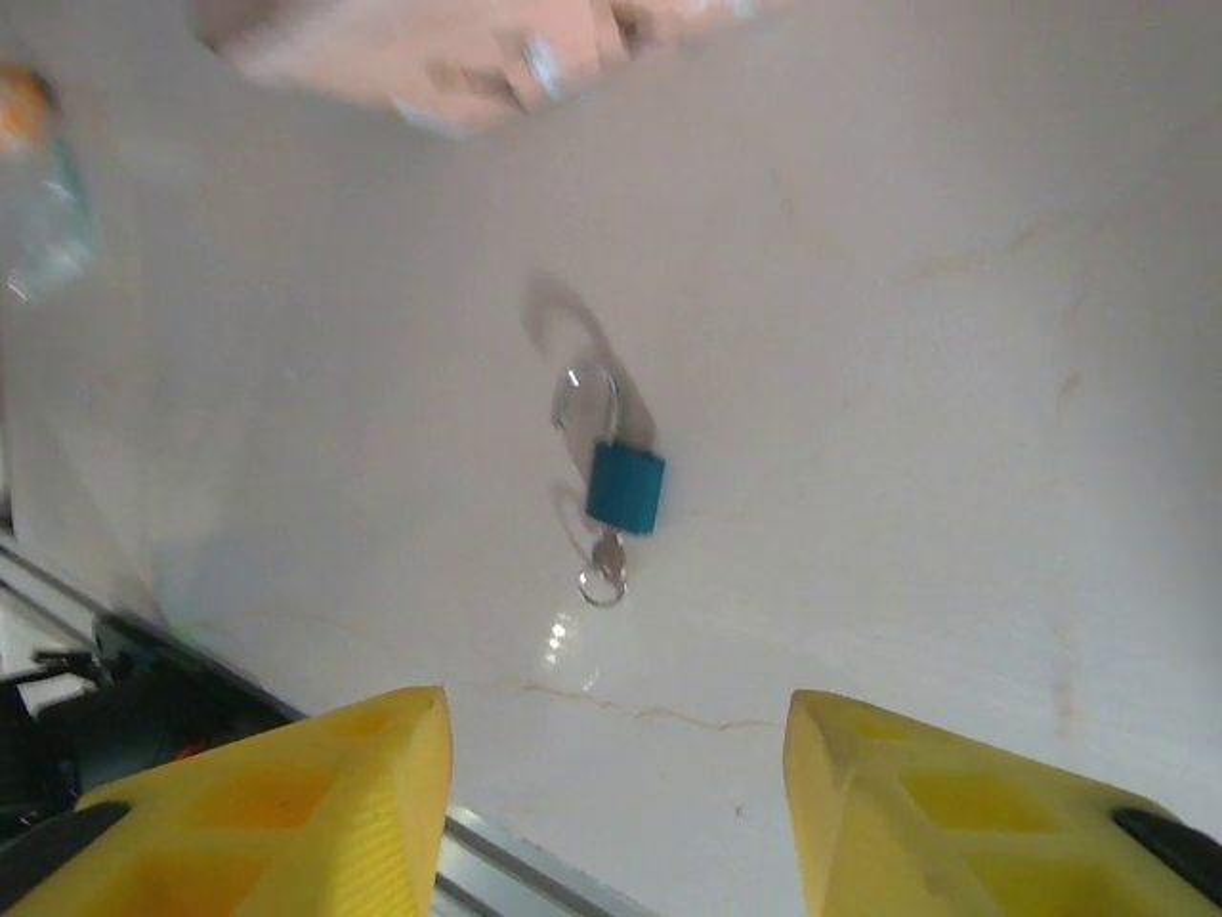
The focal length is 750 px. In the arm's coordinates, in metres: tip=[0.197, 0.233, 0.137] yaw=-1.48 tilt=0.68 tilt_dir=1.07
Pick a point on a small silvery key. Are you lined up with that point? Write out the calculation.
Small silvery key: at (604, 568)
Where the gripper would land if lowered vertically: (881, 545)
Error right in the picture ≈ -0.089 m
Error up in the picture ≈ -0.020 m
Picture right, in the arm's axes = (cos(yaw), sin(yaw)) = (cos(-1.48), sin(-1.48)) = (0.091, -0.996)
Picture up, in the arm's axes = (-sin(yaw), cos(yaw)) = (0.996, 0.091)
Move = error right × picture right + error up × picture up = -0.089 × (0.091, -0.996) + (-0.020) × (0.996, 0.091) = (-0.028, 0.087) m
Goal = tip + move = (0.197, 0.233) + (-0.028, 0.087) = (0.169, 0.320) m
Length of the move = √((-0.028)² + 0.087²) = 0.091 m
Lined up (within 0.02 m)? 0.091 ≥ 0.02, so no
